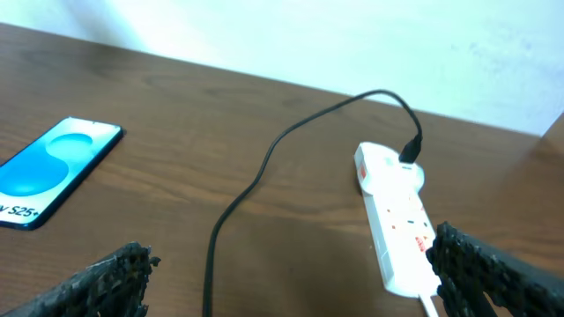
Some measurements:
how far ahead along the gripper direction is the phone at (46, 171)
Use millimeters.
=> 177mm
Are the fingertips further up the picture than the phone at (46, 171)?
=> No
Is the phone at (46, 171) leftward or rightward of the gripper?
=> Left
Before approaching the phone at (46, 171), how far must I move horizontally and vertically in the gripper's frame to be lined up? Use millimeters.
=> Left: 233mm, down: 58mm
